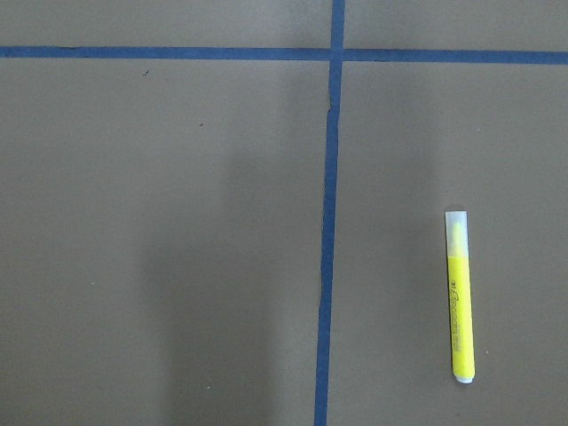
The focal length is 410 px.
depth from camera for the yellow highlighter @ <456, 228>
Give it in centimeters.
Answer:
Approximately 32.3 cm
